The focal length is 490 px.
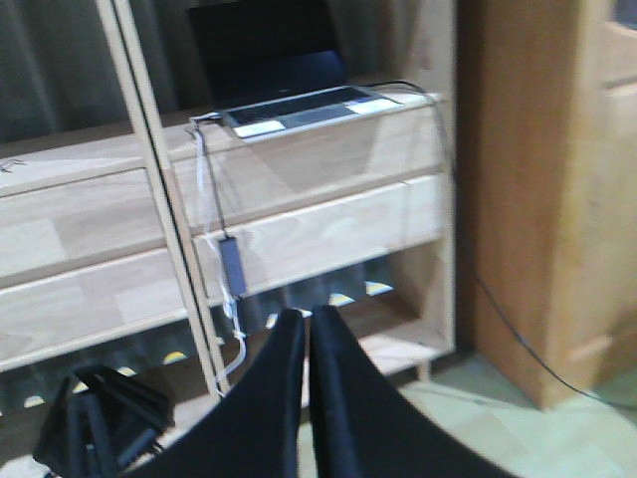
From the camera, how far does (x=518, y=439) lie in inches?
45.26

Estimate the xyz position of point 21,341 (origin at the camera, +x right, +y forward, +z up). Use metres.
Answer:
(-0.506, 0.886, -0.217)

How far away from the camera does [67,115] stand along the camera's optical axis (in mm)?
1106

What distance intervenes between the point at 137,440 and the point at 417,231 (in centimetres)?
75.9

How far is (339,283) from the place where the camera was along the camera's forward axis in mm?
1564

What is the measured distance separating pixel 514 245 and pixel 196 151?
738mm

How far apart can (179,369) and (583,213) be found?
1.031 meters

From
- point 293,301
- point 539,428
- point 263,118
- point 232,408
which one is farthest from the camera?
point 293,301

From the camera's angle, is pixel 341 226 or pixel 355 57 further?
pixel 355 57

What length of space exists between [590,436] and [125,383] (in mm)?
1058

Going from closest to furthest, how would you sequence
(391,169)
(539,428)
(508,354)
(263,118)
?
1. (263,118)
2. (391,169)
3. (539,428)
4. (508,354)

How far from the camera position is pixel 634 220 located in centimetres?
107.2

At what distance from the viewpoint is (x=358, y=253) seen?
41.48 inches

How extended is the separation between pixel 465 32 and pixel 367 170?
382 mm

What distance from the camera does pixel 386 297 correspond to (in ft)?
4.892

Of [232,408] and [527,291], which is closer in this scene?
[232,408]

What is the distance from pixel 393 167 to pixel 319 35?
336 mm

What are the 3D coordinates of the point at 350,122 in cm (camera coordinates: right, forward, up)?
(8.5, 93.8, 18.3)

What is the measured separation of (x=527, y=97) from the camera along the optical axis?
96.6 cm

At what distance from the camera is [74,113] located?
3.640ft

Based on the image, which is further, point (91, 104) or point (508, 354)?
point (508, 354)

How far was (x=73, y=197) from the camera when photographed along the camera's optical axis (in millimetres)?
819

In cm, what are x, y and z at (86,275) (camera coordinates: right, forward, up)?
(-38.8, 87.6, -9.9)
